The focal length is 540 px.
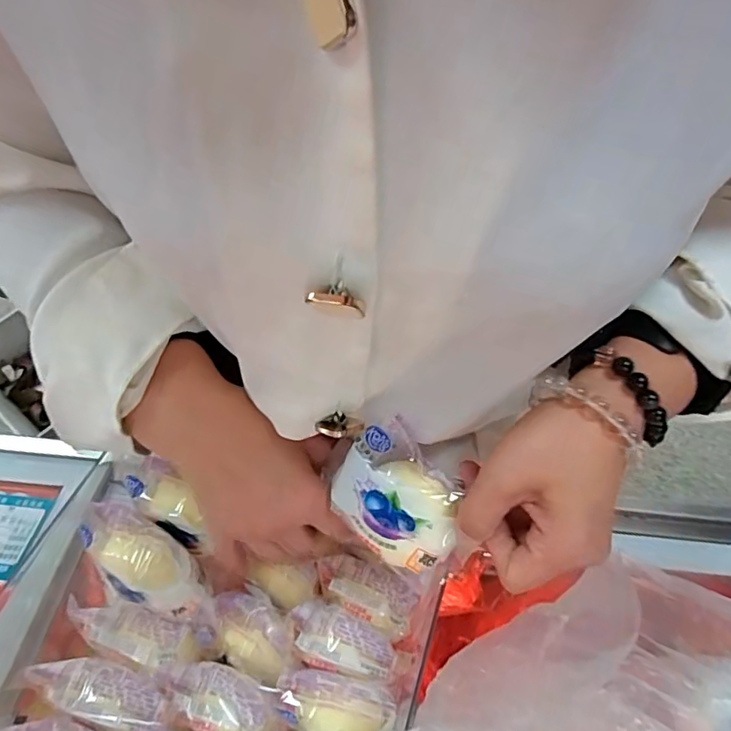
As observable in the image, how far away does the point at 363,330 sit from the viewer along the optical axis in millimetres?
220

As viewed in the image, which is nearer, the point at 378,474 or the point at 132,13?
the point at 132,13

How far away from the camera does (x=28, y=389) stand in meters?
1.060

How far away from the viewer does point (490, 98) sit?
156 mm

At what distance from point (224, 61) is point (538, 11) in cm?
9.1

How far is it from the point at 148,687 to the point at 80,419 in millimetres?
182

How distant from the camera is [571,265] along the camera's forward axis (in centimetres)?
18.9

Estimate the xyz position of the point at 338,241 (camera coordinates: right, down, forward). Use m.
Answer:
(-0.009, -0.043, 0.187)

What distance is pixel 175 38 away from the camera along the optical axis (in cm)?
16.2

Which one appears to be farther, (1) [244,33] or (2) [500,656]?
(2) [500,656]

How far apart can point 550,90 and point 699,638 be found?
1.415 feet

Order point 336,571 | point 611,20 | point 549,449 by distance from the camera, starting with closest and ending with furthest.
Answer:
point 611,20
point 549,449
point 336,571

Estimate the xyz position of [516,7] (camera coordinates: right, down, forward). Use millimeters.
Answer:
(40, -95, 143)

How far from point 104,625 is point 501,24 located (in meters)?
0.395

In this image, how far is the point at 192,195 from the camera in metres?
0.190

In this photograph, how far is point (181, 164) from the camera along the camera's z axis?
0.603ft

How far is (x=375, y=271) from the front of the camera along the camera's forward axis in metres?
0.194

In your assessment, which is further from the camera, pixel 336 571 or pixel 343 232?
pixel 336 571

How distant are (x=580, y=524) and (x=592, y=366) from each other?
0.079m

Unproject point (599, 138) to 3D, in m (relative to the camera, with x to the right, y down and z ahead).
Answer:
(0.072, -0.070, 0.165)

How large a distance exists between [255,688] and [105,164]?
0.317 m

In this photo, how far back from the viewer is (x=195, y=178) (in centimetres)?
18.5

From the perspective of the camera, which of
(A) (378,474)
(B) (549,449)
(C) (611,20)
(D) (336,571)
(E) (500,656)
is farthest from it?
(D) (336,571)
